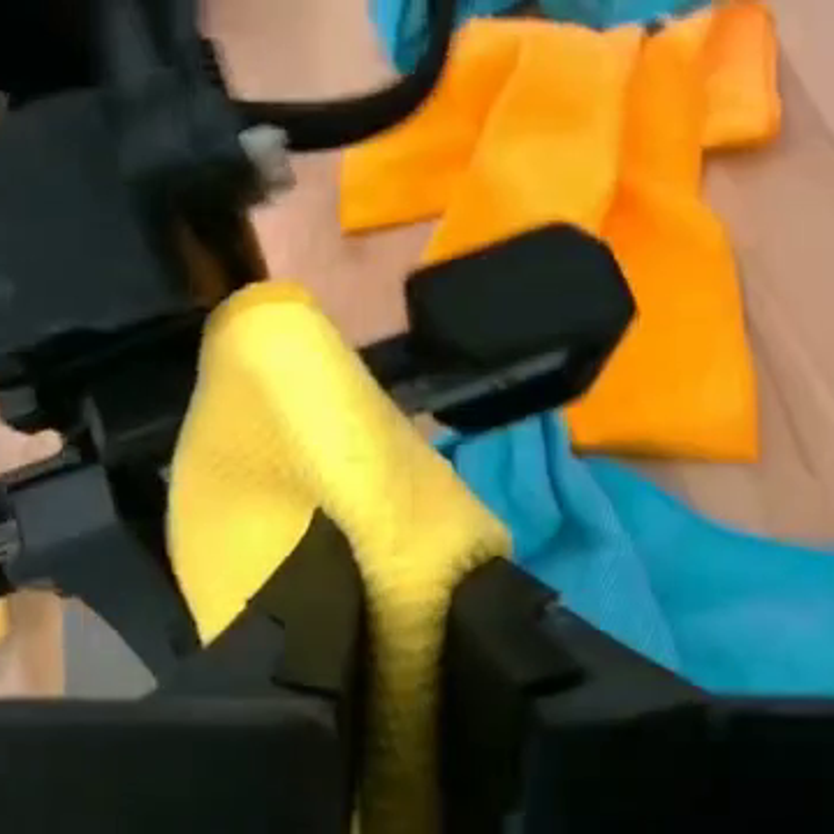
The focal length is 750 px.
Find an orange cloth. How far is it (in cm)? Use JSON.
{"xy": [573, 116], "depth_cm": 36.4}
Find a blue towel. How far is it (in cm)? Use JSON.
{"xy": [774, 617], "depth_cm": 29.0}
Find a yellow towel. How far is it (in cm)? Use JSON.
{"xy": [281, 466], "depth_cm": 10.7}
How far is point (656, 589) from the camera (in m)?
0.312
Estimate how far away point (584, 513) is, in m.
0.316
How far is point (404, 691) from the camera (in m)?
0.081
